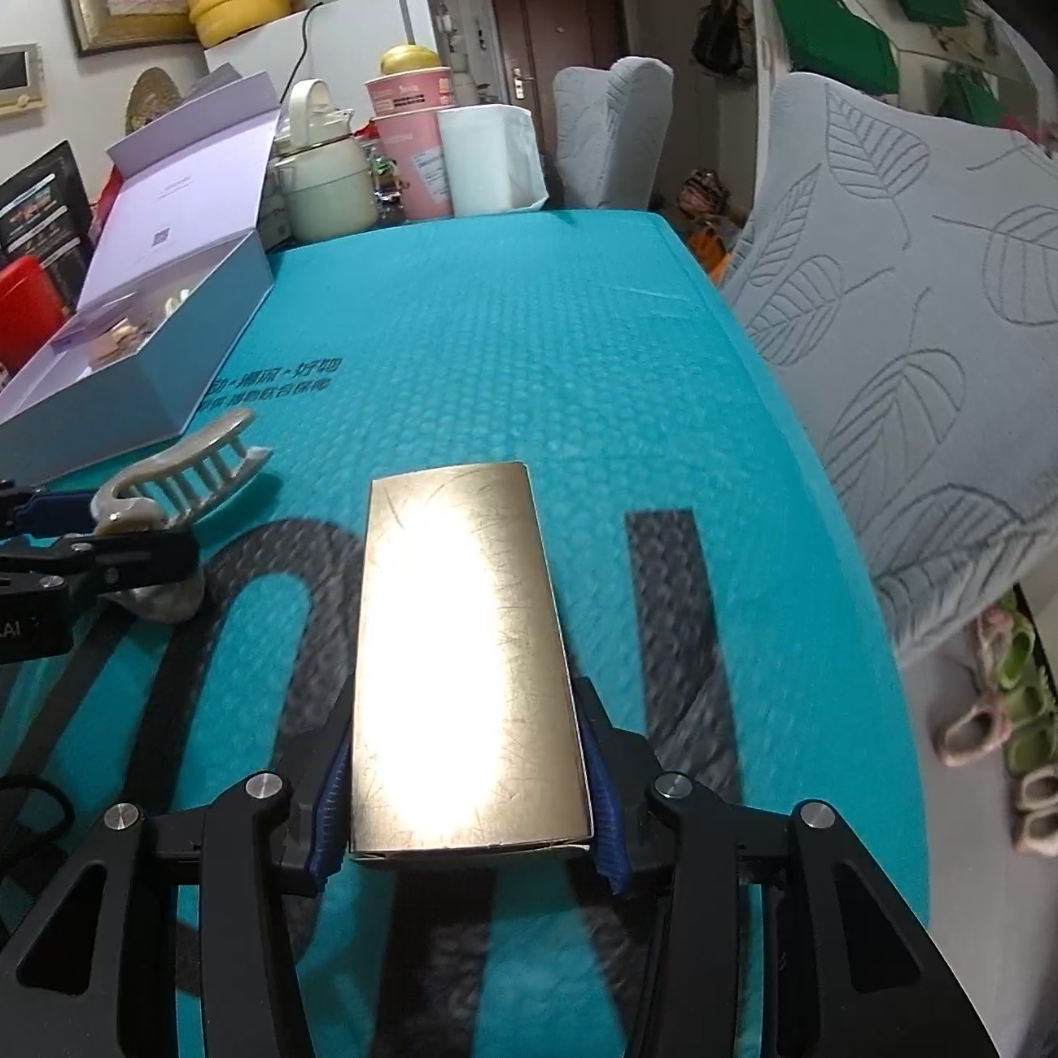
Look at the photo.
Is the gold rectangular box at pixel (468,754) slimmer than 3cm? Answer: No.
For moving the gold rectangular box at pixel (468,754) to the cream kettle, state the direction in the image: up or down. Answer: up
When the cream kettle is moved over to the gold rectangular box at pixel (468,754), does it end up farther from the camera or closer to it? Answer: closer
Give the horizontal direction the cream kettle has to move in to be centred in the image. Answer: right
